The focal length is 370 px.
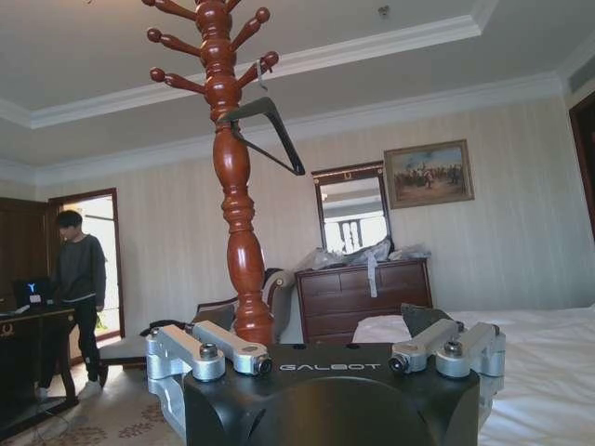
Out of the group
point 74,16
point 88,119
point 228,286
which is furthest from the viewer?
point 228,286

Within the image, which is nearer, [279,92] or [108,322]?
[279,92]

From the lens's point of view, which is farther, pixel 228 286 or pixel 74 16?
pixel 228 286

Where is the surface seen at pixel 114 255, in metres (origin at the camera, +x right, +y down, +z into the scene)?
(-2.198, 0.321, 4.340)

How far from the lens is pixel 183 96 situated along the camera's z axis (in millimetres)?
3176

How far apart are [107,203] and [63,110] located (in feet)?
4.392

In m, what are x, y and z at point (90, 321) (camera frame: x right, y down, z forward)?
(-1.932, 0.861, 3.366)

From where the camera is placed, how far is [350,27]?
8.886 ft

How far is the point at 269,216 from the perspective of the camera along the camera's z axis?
3970 millimetres

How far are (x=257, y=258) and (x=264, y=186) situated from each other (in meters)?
3.264

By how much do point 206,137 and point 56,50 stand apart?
5.618ft

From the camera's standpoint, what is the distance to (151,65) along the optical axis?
113.50 inches

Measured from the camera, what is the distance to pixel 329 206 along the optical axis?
383.6cm

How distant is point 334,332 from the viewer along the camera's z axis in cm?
327.9

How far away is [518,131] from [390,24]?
1.800 m

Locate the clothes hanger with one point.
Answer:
(271, 135)

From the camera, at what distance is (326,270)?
3.339 m

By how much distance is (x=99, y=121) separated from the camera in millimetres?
3459
